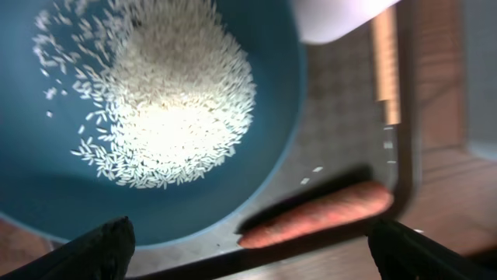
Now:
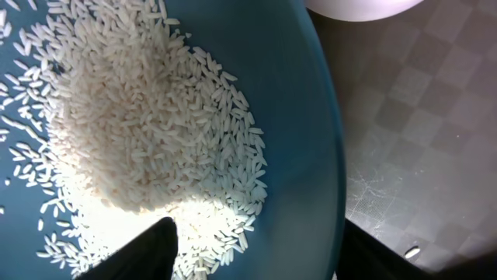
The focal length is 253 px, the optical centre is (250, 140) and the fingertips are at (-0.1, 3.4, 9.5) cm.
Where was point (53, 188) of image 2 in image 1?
[102, 102]
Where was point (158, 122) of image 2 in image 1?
[201, 69]
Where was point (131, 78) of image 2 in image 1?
[191, 41]
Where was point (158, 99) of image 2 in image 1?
[204, 56]
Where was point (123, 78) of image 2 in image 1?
[186, 40]
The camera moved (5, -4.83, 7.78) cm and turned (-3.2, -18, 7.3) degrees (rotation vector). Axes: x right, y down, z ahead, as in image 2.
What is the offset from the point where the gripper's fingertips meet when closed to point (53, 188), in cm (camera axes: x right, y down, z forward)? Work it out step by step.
Same point in image 1: (102, 102)
Lens distortion: small
With the camera's turn undone = (102, 102) rotated by (3.2, 18, -7.3) degrees = (190, 105)
Shift in x = 190 - 53 = 137 px
Pixels from centre = 190 - 250 = -60 px
Depth = (focal length * move right - pixels from centre * move ahead) / shift = (253 * 5 - (-60) * 7.78) / 137 = (1265 - (-466.8)) / 137 = 1731.8 / 137 = 12.6 cm
Right of the camera ~ -10.0 cm
Down from the camera ~ 2.4 cm
From the fingertips = (right, down, depth) - fingertips = (-10.0, 2.4, 12.6) - (-0.1, 3.4, 9.5) = (-9.9, -1.0, 3.1) cm
Is that point where the fingertips would close? no
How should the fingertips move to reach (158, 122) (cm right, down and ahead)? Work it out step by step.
Same point in image 1: (201, 69)
Lens distortion: small
With the camera's turn undone = (201, 69) rotated by (3.2, 18, -7.3) degrees = (271, 57)
Shift in x = 271 - 158 = 113 px
Pixels from centre = 271 - 250 = 21 px
Depth = (focal length * move right - pixels from centre * move ahead) / shift = (253 * 5 - 21 * 7.78) / 113 = (1265 - 163.38) / 113 = 1101.62 / 113 = 9.7 cm
Right of the camera = (x - centre x) * depth / focal length = (158 - 250) * 9.7 / 253 = -3.5 cm
Down from the camera = (y - centre y) * depth / focal length = (122 - 140) * 9.7 / 253 = -0.7 cm
From the fingertips = (right, down, depth) - fingertips = (-3.5, -0.7, 9.7) - (-0.1, 3.4, 9.5) = (-3.4, -4.1, 0.2) cm
Is that point where the fingertips would close? no
